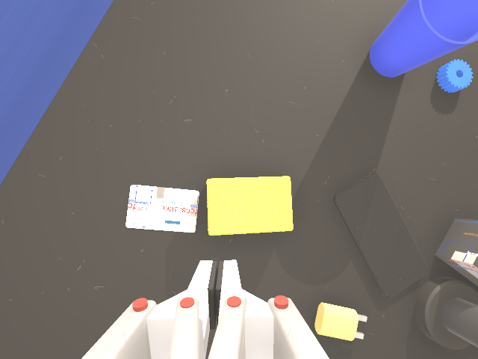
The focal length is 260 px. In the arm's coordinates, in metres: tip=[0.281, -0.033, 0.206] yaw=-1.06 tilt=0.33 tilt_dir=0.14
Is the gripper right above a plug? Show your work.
Plug: at (338, 321)
Where the gripper would land: (212, 228)
Error right in the picture ≈ 0.155 m
Error up in the picture ≈ -0.124 m
Picture right, in the arm's axes = (cos(yaw), sin(yaw)) = (cos(-1.06), sin(-1.06)) = (0.489, -0.872)
Picture up, in the arm's axes = (-sin(yaw), cos(yaw)) = (0.872, 0.489)
Move = error right · picture right + error up · picture up = 0.155 · (0.489, -0.872) + (-0.124) · (0.872, 0.489) = (-0.032, -0.196) m
Goal = tip + move = (0.281, -0.033) + (-0.032, -0.196) = (0.249, -0.229) m
Length of the move = √((-0.032)² + (-0.196)²) = 0.199 m
Lined up (within 0.02 m)? 0.199 ≥ 0.02, so no
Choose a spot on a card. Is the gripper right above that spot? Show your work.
Card: at (162, 209)
Where the gripper would land: (212, 228)
Error right in the picture ≈ -0.062 m
Error up in the picture ≈ 0.022 m
Picture right, in the arm's axes = (cos(yaw), sin(yaw)) = (cos(-1.06), sin(-1.06)) = (0.489, -0.872)
Picture up, in the arm's axes = (-sin(yaw), cos(yaw)) = (0.872, 0.489)
Move = error right · picture right + error up · picture up = -0.062 · (0.489, -0.872) + 0.022 · (0.872, 0.489) = (-0.011, 0.065) m
Goal = tip + move = (0.281, -0.033) + (-0.011, 0.065) = (0.270, 0.032) m
Length of the move = √((-0.011)² + 0.065²) = 0.066 m
Lined up (within 0.02 m)? 0.066 ≥ 0.02, so no
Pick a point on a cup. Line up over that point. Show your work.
Cup: at (420, 39)
Where the gripper would land: (212, 228)
Error right in the picture ≈ 0.234 m
Error up in the picture ≈ 0.206 m
Picture right, in the arm's axes = (cos(yaw), sin(yaw)) = (cos(-1.06), sin(-1.06)) = (0.489, -0.872)
Picture up, in the arm's axes = (-sin(yaw), cos(yaw)) = (0.872, 0.489)
Move = error right · picture right + error up · picture up = 0.234 · (0.489, -0.872) + 0.206 · (0.872, 0.489) = (0.294, -0.103) m
Goal = tip + move = (0.281, -0.033) + (0.294, -0.103) = (0.575, -0.136) m
Length of the move = √(0.294² + (-0.103)²) = 0.312 m
Lined up already (within 0.02 m)? 0.312 ≥ 0.02, so no
